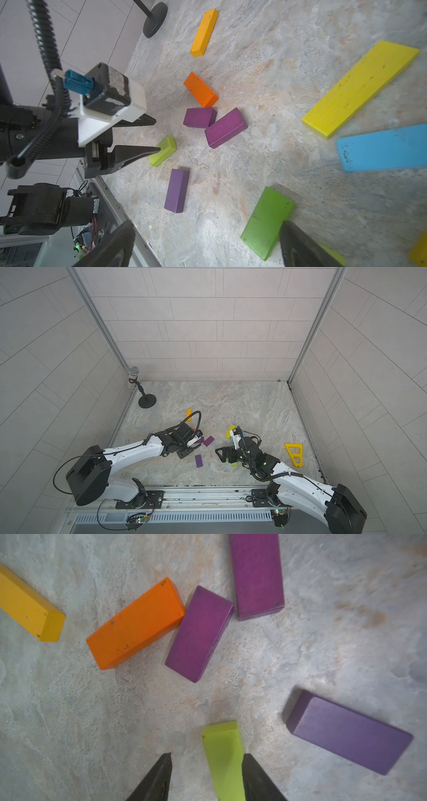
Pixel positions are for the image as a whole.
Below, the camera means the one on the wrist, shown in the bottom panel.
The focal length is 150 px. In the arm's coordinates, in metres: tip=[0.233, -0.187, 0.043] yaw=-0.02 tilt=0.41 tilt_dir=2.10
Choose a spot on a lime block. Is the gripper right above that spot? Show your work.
Lime block: pixel (222, 742)
Where the gripper would land: (212, 742)
Gap right in the image ≈ 0.007 m
Gap up in the image ≈ 0.001 m
Image right, in the arm's axes = (cos(yaw), sin(yaw)) = (cos(-0.02), sin(-0.02)) = (1.000, -0.020)
Image up, in the arm's axes = (-sin(yaw), cos(yaw)) = (0.020, 1.000)
Move = gap right · image right + gap up · image up = 0.007 · (1.000, -0.020) + 0.001 · (0.020, 1.000) = (0.007, 0.001) m
New position = tip + move = (0.233, -0.187) + (0.007, 0.001) = (0.240, -0.186) m
Length of the move = √(0.007² + 0.001²) = 0.007 m
Lined up (within 0.02 m)? 0.007 < 0.02, so yes
